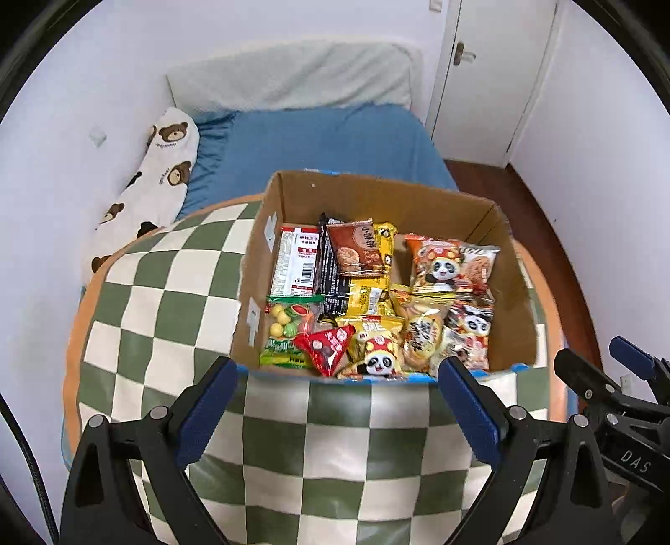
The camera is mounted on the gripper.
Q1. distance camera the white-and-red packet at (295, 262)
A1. Roughly 14.5 in.

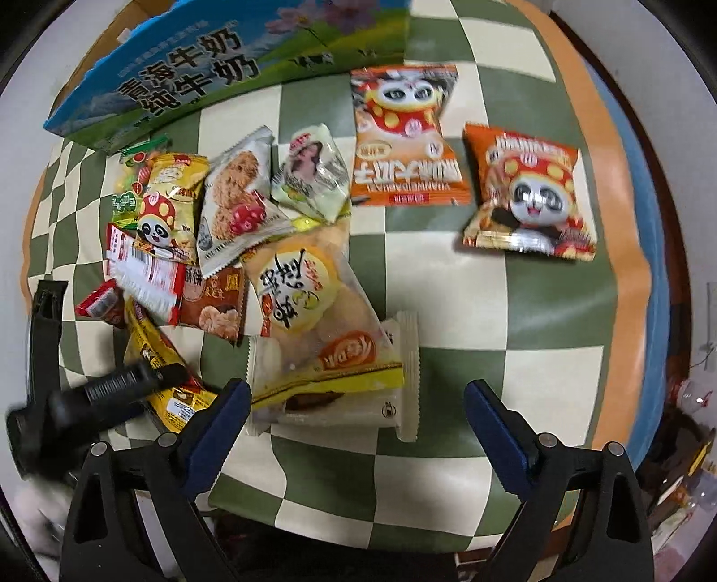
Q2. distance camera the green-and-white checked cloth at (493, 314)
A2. Roughly 6.0 in.

